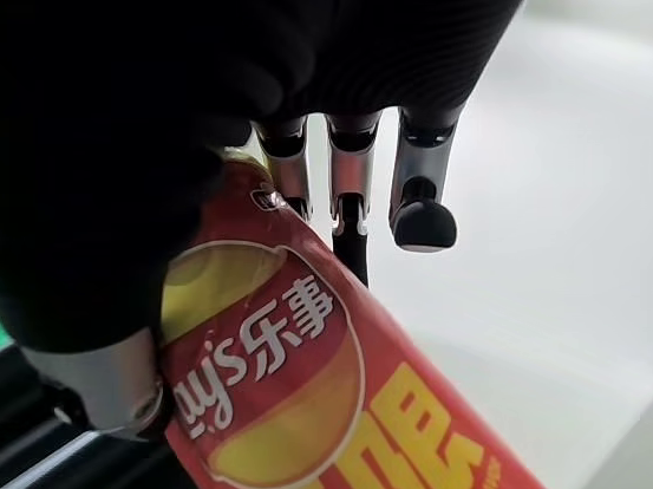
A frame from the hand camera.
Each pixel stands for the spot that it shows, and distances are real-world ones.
Euclidean distance the spot at pixel x=511, y=463 to the spot at pixel x=373, y=367 - 4 cm
Euclidean the spot at pixel x=415, y=189–the spot at pixel x=383, y=429 - 8 cm
lens-to-spot at pixel x=383, y=429 distance - 8 cm
the spot at pixel x=449, y=99 distance from viewpoint - 9 cm
Distance (the spot at pixel x=341, y=480, the spot at pixel x=449, y=99) - 9 cm
depth at the spot at pixel x=373, y=367 - 9 cm
distance camera to the spot at pixel x=341, y=480 - 8 cm
depth at the spot at pixel x=415, y=189 - 13 cm
